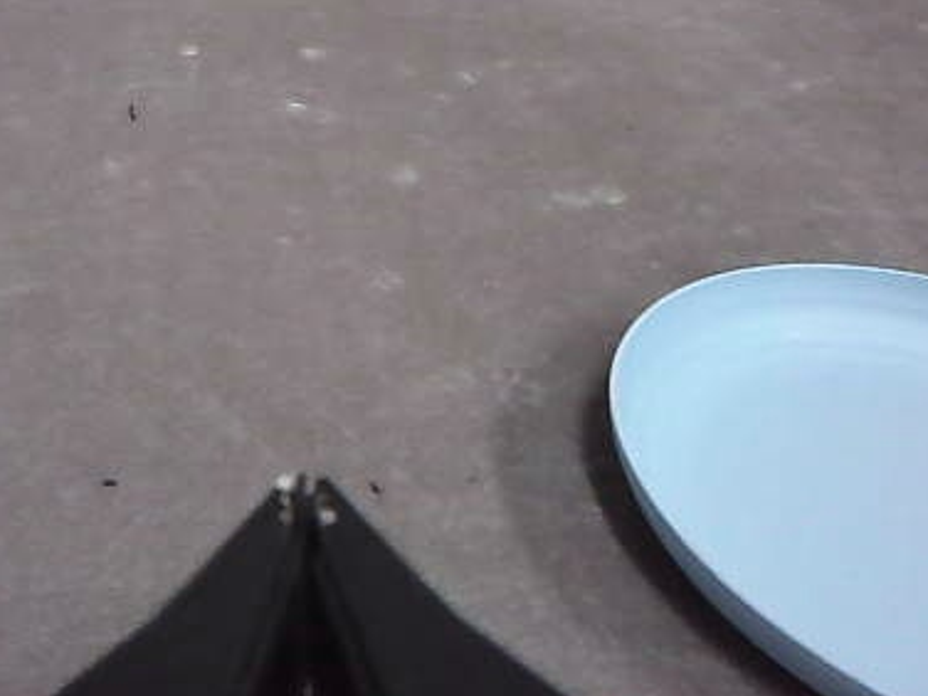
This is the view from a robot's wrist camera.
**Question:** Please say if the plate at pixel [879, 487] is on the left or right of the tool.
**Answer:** right

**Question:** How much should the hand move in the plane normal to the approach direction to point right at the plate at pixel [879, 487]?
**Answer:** right: 163 mm, down: 92 mm

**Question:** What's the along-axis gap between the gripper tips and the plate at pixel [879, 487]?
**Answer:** approx. 165 mm

